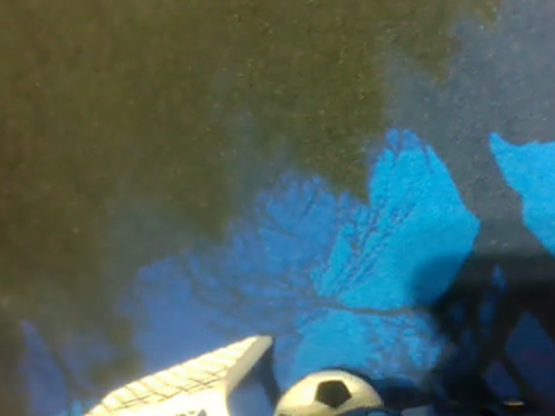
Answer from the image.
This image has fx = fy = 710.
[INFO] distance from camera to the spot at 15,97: 25 cm.
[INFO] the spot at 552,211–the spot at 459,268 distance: 3 cm.
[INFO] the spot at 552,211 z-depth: 21 cm.
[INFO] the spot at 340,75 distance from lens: 22 cm.
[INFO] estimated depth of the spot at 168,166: 24 cm.
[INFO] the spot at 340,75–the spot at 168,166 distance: 6 cm.
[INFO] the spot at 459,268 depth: 22 cm.
